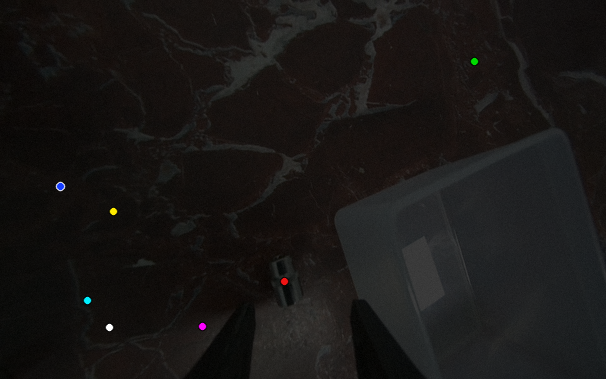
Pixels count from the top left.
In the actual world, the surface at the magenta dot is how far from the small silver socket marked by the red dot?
0.052m.
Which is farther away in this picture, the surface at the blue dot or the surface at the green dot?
The surface at the green dot.
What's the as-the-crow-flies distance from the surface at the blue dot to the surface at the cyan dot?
0.058m.
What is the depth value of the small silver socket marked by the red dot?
0.130m.
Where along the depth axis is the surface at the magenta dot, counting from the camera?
0.123m.
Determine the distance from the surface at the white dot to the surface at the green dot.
0.320m.
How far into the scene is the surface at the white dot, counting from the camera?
0.112m.
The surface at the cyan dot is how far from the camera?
0.110m.
